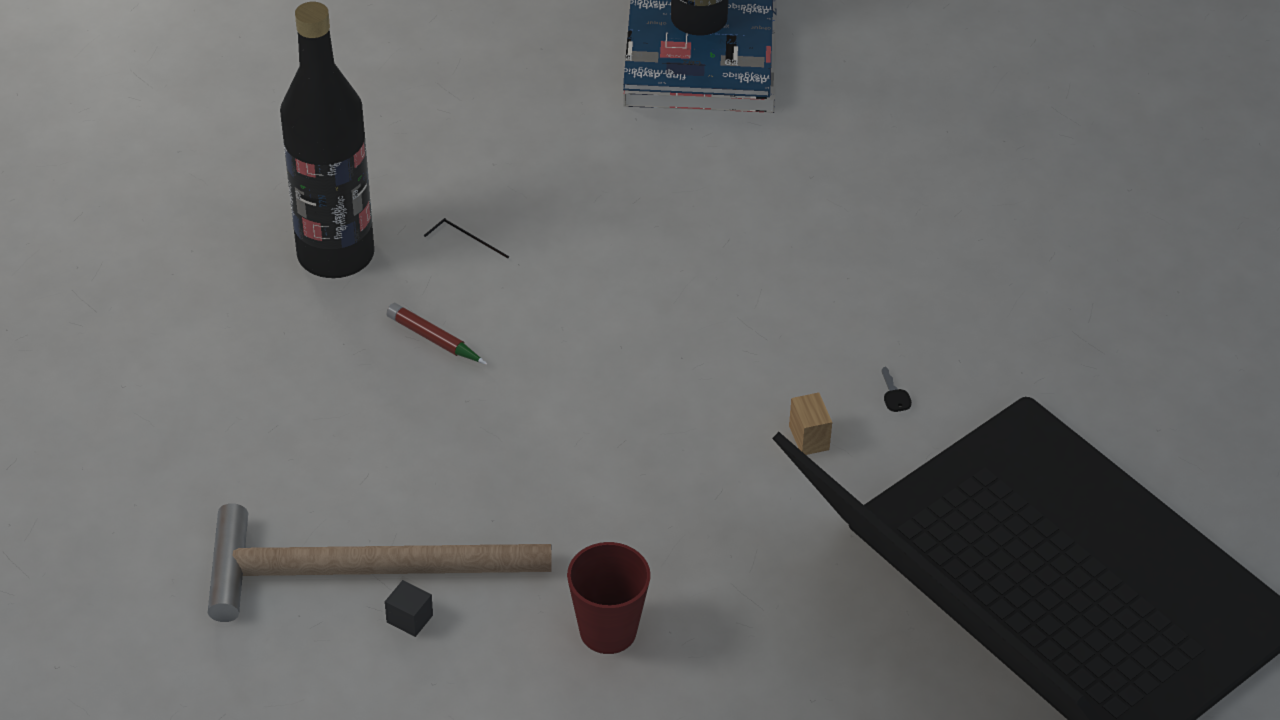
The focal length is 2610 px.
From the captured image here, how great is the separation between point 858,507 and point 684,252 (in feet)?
1.748

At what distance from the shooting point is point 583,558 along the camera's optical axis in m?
2.207

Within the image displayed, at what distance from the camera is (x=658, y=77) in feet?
8.819

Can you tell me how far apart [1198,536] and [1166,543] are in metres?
0.031

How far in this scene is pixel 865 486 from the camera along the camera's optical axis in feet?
7.739

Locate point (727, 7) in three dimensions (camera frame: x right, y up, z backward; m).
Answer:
(0.092, 0.369, -2.734)

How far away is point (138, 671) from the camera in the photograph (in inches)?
86.98

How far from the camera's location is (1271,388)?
8.028ft

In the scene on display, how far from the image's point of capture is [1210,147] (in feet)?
8.760

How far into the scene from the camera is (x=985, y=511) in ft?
7.631

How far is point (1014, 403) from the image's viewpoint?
2.413 m

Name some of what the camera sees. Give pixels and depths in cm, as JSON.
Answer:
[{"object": "marker", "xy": [431, 332], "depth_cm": 246.0}, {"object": "block", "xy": [409, 608], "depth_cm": 222.1}]

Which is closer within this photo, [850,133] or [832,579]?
[832,579]

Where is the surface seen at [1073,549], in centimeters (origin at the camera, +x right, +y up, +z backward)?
(38.1, -16.7, -229.7)

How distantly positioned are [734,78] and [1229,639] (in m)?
0.808

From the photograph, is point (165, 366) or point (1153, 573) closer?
point (1153, 573)

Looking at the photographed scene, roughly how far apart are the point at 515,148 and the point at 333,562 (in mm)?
569

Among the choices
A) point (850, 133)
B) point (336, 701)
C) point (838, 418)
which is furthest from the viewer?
point (850, 133)
